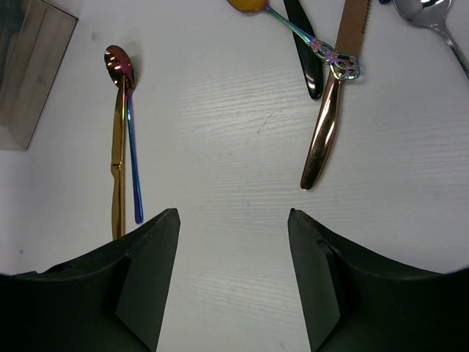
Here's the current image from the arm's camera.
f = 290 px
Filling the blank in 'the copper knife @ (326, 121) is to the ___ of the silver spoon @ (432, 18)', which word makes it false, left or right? right
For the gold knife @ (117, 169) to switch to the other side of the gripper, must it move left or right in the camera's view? right
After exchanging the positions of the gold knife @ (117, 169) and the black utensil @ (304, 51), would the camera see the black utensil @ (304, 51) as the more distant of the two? yes
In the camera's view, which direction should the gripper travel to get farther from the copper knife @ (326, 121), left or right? left
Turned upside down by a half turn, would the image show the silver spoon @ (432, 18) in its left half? yes
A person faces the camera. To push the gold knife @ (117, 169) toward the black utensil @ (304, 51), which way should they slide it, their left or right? left
